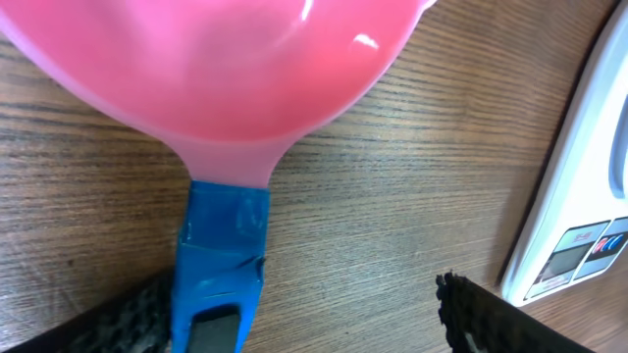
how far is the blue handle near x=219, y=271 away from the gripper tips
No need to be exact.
32 mm
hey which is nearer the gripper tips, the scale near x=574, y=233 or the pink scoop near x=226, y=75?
the pink scoop
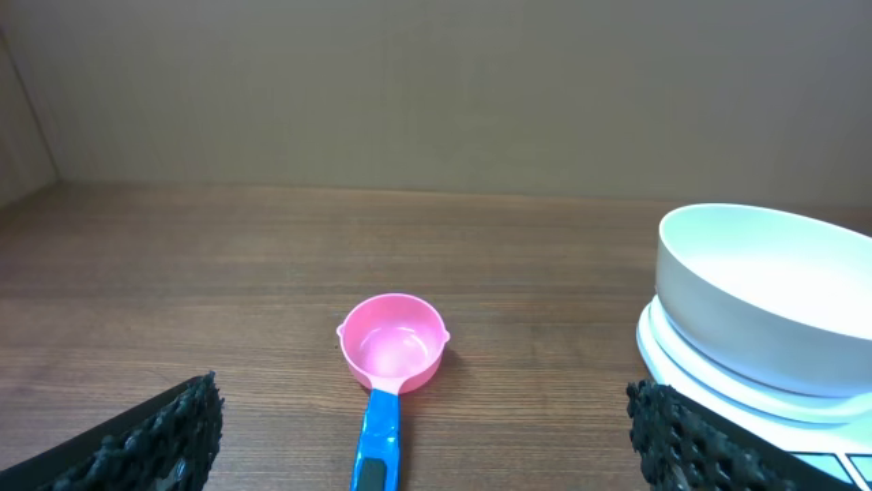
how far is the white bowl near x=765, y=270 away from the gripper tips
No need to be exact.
379 mm
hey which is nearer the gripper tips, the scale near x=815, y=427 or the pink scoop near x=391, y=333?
the pink scoop
